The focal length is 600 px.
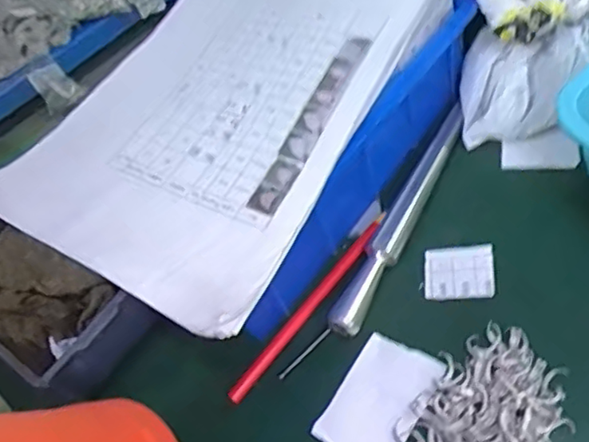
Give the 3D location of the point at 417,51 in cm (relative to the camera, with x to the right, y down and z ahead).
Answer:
(8.5, -11.7, 40.8)

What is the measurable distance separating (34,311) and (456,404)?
281mm

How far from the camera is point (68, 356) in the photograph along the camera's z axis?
386mm

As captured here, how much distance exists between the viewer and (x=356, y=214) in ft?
1.416

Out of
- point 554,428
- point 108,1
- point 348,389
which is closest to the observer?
point 554,428

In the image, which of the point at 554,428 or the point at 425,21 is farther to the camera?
the point at 425,21

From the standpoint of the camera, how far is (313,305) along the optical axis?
41.0cm

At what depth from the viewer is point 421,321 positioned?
39.0 centimetres

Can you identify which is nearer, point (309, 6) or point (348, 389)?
point (348, 389)

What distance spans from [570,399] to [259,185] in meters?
0.224

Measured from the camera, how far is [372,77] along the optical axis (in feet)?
1.190

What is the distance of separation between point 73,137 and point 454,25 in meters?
0.281

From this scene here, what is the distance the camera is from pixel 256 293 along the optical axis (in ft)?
1.078

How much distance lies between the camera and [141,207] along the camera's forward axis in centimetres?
39.2

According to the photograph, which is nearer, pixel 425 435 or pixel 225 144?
pixel 425 435

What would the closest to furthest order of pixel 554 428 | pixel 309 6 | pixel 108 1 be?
pixel 554 428 < pixel 309 6 < pixel 108 1

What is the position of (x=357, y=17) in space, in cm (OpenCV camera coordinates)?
(4.2, -13.3, 39.5)

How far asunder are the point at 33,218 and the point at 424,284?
264 millimetres

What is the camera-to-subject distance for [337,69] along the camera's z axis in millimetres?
385

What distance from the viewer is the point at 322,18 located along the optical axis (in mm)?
410

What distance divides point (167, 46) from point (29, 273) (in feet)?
0.652

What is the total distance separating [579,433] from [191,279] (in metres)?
0.238

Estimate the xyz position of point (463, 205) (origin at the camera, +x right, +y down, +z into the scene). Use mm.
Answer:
(125, -11, 432)
